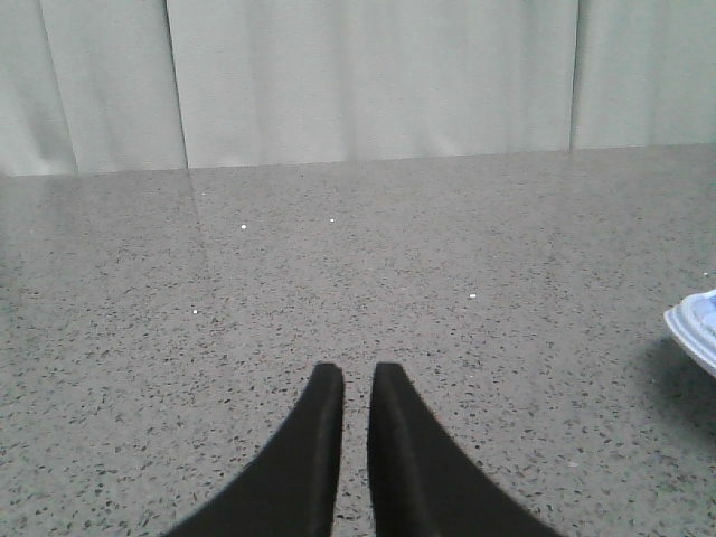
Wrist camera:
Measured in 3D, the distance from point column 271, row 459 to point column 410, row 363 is 198mm.
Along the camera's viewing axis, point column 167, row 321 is 314mm out.
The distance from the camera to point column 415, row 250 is 390mm.
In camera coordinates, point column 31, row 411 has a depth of 248mm.
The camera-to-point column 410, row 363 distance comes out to 269mm.
